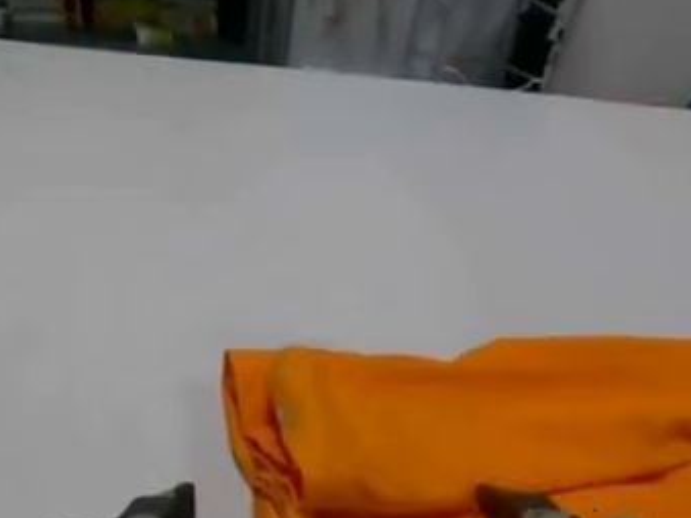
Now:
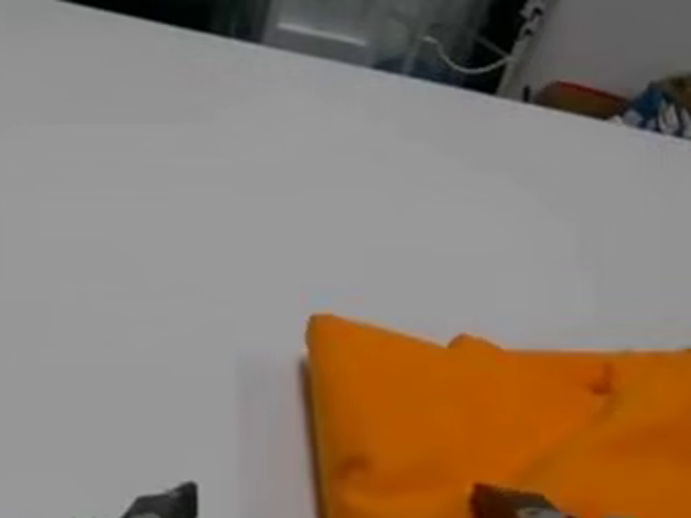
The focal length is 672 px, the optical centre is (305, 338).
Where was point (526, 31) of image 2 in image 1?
[554, 54]
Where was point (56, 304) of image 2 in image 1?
out of view
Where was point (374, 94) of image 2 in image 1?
[306, 90]
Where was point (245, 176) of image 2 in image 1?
[144, 160]
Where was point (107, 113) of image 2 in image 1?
[22, 120]
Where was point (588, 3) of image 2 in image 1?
[619, 18]
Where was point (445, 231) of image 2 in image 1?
[345, 194]
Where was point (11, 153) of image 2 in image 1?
out of view
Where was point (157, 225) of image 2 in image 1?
[39, 200]
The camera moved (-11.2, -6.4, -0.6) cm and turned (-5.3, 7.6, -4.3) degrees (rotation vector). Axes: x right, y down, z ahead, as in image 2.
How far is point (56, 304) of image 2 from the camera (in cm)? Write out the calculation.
Match in image 1: out of view, so can't triangulate
Depth by eye ≈ 28.9 cm
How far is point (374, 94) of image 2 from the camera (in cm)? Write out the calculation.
Match in image 1: (306, 90)
Lens distortion: small
Without the rotation = (306, 90) rotated by (5.3, -7.6, 4.3) degrees = (237, 12)
Disparity in x = 237 - 374 = -137 px
Pixels from centre = 237 - 305 = -68 px
Depth = (focal length · move right - pixels from centre · move ahead) / disparity = (672 · (-11.2) - (-68) · (-0.6)) / (-137) = (-7526.4 - 40.8) / (-137) = -7567.2 / (-137) = 55.2 cm
